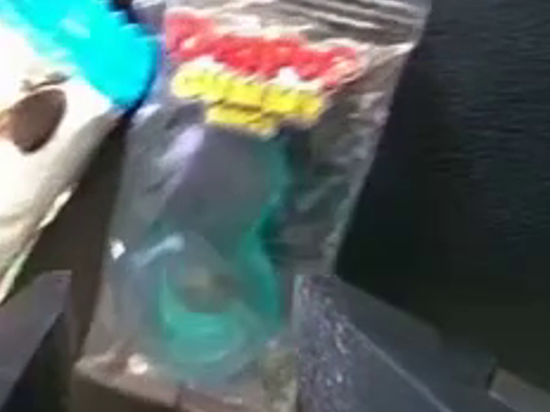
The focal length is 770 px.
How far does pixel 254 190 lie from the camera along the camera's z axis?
0.364 ft

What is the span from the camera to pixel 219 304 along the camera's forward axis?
0.391 feet

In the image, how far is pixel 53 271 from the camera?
0.128 meters

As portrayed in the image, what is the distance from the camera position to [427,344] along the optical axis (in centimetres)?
8.5

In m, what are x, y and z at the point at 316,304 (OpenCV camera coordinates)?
(0.004, 0.012, 0.098)

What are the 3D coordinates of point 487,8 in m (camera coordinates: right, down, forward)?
(0.027, -0.027, 0.109)

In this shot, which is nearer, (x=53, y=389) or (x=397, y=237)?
(x=53, y=389)

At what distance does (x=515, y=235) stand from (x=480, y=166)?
0.011 m

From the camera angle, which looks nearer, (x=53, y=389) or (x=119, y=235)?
(x=53, y=389)

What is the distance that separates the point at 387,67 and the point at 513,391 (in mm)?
48

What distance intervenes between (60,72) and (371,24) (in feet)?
0.145

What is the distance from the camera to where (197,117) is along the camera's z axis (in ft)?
0.354

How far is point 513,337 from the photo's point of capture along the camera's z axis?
124mm

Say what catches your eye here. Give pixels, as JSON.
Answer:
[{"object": "clear-wrapped candy", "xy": [242, 195]}]

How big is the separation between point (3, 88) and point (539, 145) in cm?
7.7

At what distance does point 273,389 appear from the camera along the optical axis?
12.5cm

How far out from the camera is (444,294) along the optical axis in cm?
12.3
